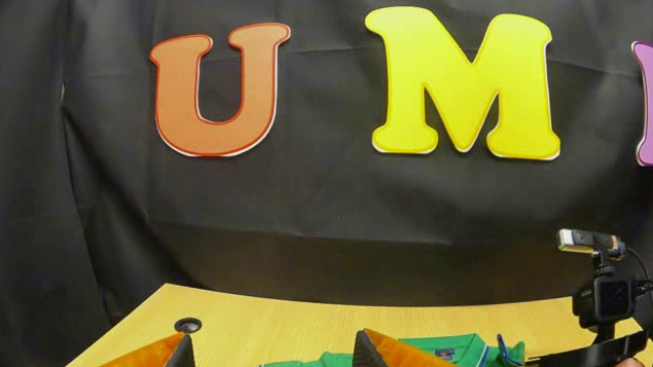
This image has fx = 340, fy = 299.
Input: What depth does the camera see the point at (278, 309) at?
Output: 59 centimeters
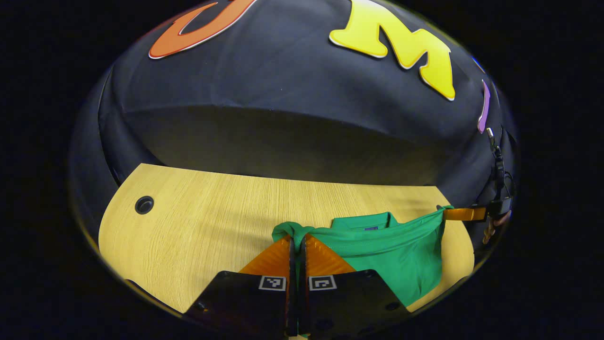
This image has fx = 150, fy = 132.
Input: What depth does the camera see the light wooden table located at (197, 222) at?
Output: 22 centimeters
